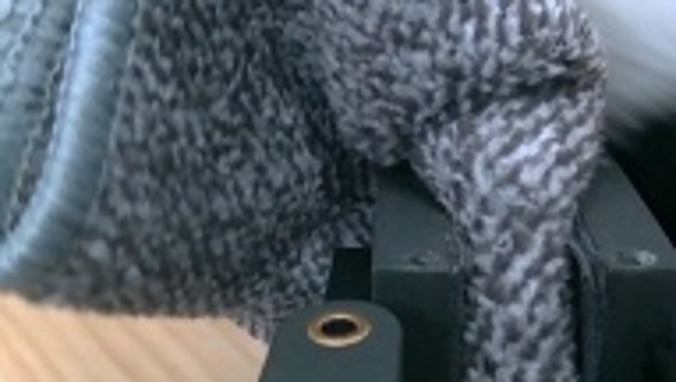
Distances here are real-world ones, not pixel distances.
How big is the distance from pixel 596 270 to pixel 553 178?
1.1 centimetres

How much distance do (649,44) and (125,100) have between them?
70mm

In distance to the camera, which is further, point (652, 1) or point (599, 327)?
point (652, 1)

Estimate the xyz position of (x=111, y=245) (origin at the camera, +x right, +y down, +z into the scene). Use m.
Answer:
(-0.025, 0.006, 0.092)

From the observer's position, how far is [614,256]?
0.075m

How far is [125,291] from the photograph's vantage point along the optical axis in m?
0.096

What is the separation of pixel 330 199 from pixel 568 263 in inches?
1.31

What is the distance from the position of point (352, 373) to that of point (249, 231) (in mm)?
36

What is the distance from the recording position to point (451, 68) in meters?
0.083

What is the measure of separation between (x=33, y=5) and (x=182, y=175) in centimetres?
2.7

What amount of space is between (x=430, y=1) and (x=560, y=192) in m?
0.025

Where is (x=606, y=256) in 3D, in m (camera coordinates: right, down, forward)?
(0.027, 0.007, 0.075)

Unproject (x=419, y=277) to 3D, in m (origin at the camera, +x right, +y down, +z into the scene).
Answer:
(0.008, 0.009, 0.076)

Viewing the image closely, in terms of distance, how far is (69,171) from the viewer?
8.8 cm

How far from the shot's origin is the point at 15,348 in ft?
0.627

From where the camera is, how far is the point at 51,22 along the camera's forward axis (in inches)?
3.66

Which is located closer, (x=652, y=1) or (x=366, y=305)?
(x=366, y=305)

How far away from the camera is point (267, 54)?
0.092m

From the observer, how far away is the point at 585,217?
82mm

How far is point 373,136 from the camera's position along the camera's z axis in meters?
0.092
